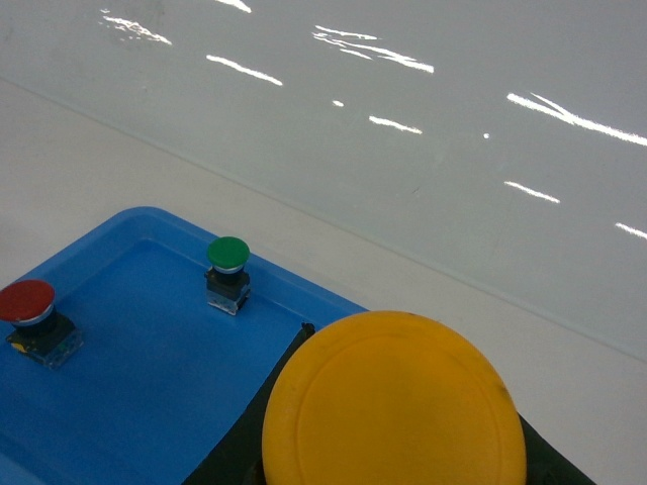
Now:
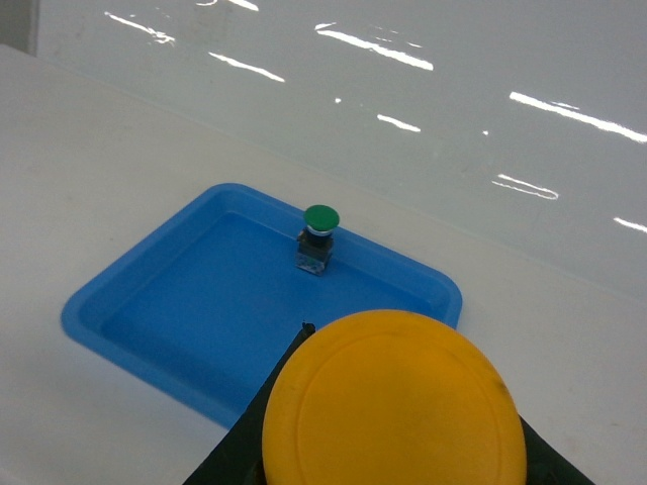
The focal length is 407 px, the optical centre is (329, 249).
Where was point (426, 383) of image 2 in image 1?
on the gripper
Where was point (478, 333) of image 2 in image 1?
hidden
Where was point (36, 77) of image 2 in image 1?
out of view
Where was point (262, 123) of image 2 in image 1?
[223, 133]
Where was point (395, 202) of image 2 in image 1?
[365, 219]
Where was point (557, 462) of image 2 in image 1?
on the gripper
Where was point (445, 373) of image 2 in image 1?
on the gripper
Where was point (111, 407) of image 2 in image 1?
out of view
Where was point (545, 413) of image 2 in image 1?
hidden
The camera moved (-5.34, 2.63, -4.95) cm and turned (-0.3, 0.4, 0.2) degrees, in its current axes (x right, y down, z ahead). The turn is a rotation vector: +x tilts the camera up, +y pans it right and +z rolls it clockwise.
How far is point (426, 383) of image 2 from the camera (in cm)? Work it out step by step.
Same point in image 1: it moves with the camera, so can't triangulate
Depth ≈ 6.2 cm
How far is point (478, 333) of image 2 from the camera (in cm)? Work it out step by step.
Same point in image 1: hidden, so can't triangulate
Depth ≈ 46.3 cm
